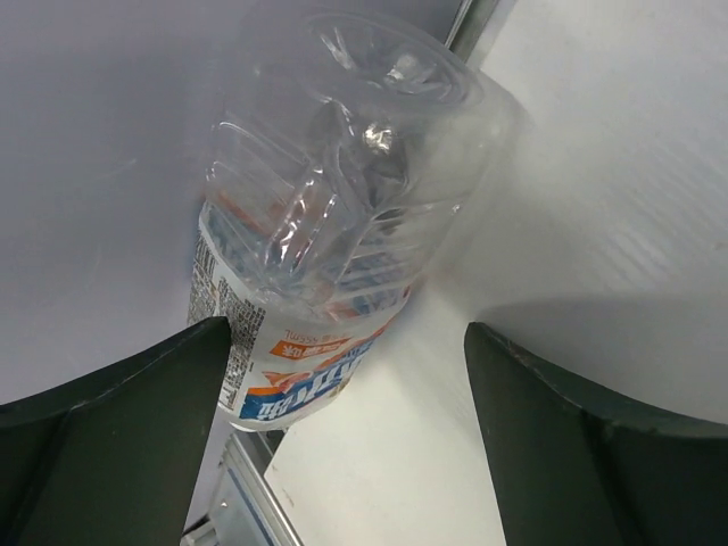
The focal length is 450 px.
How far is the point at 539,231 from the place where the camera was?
0.424 feet

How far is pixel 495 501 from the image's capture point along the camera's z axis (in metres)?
0.174

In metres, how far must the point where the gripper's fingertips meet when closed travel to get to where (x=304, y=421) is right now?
0.156

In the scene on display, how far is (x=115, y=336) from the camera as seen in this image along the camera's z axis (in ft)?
0.633

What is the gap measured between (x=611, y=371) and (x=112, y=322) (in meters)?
0.184

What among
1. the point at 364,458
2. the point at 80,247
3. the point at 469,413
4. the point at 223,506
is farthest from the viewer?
the point at 223,506

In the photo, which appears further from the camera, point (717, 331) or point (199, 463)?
point (199, 463)

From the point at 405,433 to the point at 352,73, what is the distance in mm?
154

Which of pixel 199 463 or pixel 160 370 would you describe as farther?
pixel 199 463

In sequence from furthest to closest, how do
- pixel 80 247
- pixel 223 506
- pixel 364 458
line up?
1. pixel 223 506
2. pixel 364 458
3. pixel 80 247

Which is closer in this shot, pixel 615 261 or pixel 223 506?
pixel 615 261

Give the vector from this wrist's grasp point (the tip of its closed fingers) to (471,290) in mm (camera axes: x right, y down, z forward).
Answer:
(43, -13, 5)

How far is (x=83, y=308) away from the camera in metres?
0.168

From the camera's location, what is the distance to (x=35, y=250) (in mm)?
136

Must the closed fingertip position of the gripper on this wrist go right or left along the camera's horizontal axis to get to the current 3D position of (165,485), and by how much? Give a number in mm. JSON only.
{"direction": "left", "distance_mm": 40}

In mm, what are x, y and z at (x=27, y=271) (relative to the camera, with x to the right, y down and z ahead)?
(-106, -2, 140)

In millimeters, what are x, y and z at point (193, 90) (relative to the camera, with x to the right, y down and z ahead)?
(-47, -52, 124)

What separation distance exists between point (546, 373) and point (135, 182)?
0.128m

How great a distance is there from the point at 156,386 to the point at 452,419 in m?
0.121

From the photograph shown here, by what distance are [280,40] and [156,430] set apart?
4.18 inches

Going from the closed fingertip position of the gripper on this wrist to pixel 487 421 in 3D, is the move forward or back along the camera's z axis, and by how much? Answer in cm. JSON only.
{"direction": "back", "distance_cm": 2.6}

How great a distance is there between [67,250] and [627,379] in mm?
174

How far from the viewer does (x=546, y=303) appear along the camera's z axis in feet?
0.439

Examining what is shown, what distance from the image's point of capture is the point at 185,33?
0.364 ft

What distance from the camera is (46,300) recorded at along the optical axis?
0.505 feet

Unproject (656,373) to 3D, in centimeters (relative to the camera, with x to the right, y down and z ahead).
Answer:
(7.7, 2.5, 11.6)

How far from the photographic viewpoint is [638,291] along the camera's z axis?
0.113 m
